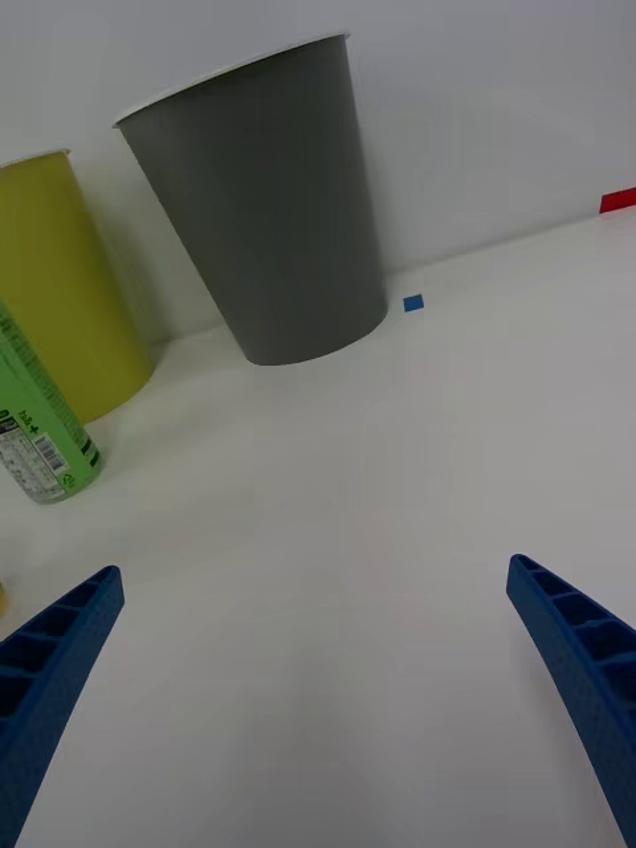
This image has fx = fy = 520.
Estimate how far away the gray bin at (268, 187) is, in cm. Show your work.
Physical size ≈ 22.7 cm
Edge pixels: (226, 71), (332, 352)
Apparent size = √((332 - 226)² + (352 - 71)²) = 300 px
Distance from the camera = focal length · physical size / apparent size = 520 · 22.7 / 300 = 39.3 cm
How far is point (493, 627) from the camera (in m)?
0.206
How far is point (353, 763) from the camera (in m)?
0.180
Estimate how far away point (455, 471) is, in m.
0.291
